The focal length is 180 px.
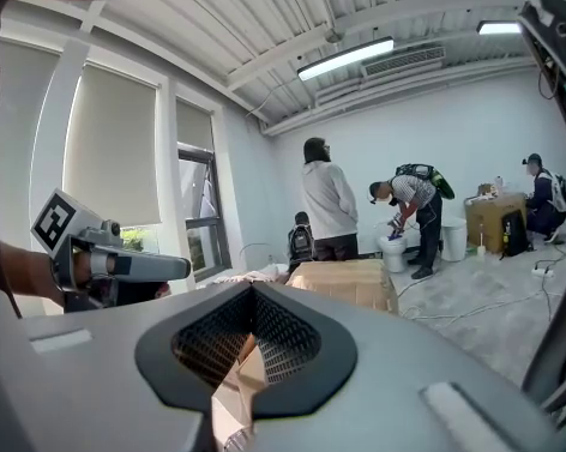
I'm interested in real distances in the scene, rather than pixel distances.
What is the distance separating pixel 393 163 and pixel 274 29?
2469 mm

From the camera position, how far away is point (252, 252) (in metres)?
2.275

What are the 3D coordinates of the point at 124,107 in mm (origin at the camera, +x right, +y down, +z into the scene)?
(-1353, -982, 988)

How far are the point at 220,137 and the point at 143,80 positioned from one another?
112.3 centimetres

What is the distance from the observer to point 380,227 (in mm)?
2554

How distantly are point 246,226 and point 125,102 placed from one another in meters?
1.858

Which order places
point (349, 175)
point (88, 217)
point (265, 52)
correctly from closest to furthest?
point (88, 217) < point (265, 52) < point (349, 175)

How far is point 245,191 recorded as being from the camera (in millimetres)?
2273

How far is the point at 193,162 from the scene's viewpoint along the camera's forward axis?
76.45 inches

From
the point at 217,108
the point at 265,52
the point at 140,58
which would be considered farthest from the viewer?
the point at 217,108

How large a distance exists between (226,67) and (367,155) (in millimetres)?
2439

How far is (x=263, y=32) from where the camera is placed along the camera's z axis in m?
1.234

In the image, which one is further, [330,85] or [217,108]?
[330,85]

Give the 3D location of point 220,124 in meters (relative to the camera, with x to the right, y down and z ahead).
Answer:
(-0.800, -1.315, 2.021)

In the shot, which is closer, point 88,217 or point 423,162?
point 88,217

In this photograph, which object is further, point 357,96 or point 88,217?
point 357,96

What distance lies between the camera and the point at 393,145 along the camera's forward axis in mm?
2506

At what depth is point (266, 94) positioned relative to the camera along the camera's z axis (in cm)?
233.9

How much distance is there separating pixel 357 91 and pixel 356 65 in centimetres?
39.2

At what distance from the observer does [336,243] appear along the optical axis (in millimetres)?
1284

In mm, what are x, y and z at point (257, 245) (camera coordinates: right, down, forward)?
(-335, 257, 2399)

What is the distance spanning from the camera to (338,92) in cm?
232.2

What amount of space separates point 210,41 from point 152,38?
2.000 ft
